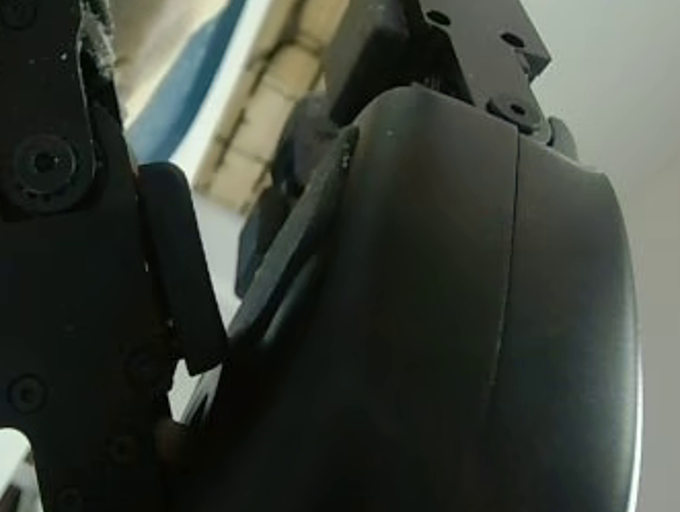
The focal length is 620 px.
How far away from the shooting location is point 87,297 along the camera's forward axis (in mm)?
72

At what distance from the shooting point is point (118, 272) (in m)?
0.074

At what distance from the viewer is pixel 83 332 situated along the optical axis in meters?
0.072

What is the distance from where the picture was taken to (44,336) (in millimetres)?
70

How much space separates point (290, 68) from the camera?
3634 millimetres

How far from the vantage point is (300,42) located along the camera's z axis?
3591mm

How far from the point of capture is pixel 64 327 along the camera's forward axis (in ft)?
0.233

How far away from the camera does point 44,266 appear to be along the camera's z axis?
71mm
